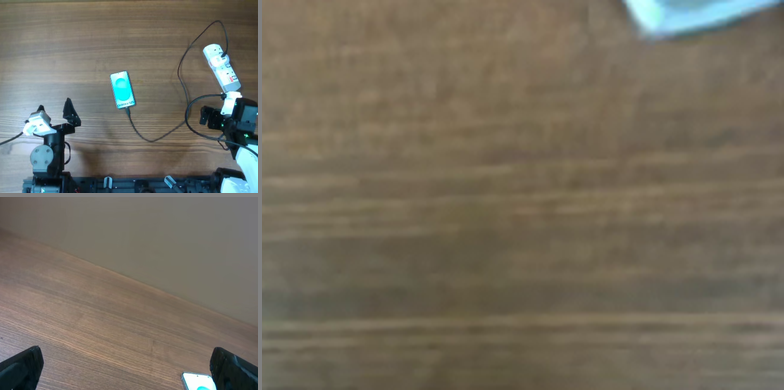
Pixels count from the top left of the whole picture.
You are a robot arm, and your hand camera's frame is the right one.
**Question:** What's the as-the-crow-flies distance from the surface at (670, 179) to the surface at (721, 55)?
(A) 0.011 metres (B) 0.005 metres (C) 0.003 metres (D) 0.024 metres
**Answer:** D

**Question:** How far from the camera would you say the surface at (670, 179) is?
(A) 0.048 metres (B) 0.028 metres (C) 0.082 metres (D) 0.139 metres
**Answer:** D

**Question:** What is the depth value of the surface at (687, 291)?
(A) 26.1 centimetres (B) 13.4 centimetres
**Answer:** B

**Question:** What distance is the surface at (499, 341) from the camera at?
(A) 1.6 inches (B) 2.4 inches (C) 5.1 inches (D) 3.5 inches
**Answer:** C

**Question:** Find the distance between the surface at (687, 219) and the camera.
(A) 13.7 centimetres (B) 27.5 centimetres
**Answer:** A

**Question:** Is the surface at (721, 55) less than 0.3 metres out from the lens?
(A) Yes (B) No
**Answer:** A

